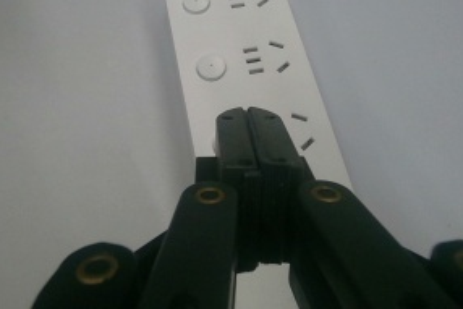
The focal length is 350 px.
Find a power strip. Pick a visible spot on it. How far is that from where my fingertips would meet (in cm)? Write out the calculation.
Where the fingertips would meet: at (234, 135), depth ≈ 11.2 cm
Power strip: at (242, 57), depth ≈ 18.3 cm
Forward = object depth - fingertip depth = 18.3 - 11.2 = 7.1 cm
Right of the fingertips ≈ 0.9 cm
Down from the fingertips ≈ -3.6 cm
Distance = √(forward² + right² + down²) = √(7.1² + 0.9² + (-3.6)²) = 8.0 cm
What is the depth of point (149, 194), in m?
0.187
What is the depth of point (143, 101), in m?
0.208
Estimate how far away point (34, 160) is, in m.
0.193
